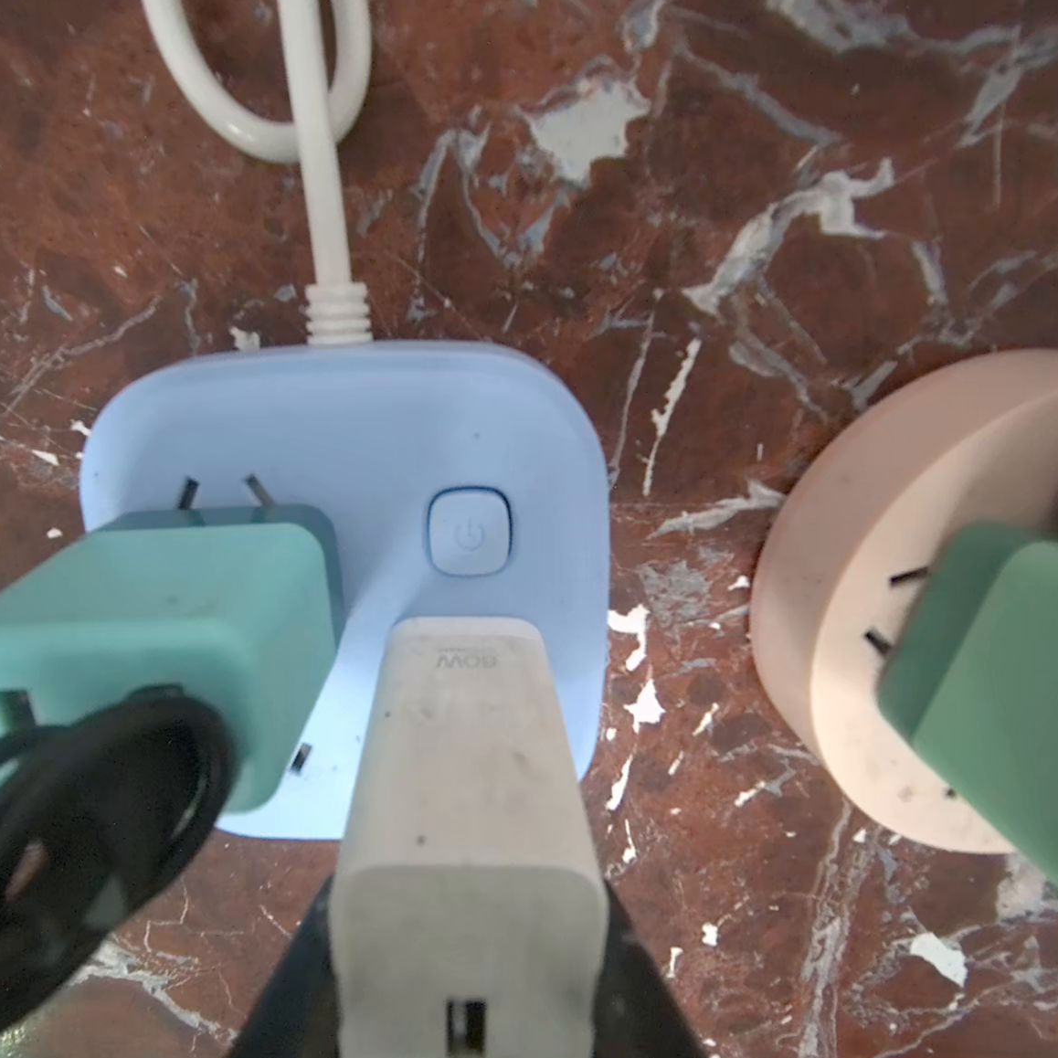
<question>Looking at the gripper camera image, is the power button wider than 40 mm?</question>
<answer>No.</answer>
<question>With the teal charger as the goal, is the required motion of the blue socket block seen at (362, 443) to the left or to the right in the image?</question>
<answer>left</answer>
<question>is the teal charger left or right of the white plug in this picture?</question>
<answer>left</answer>
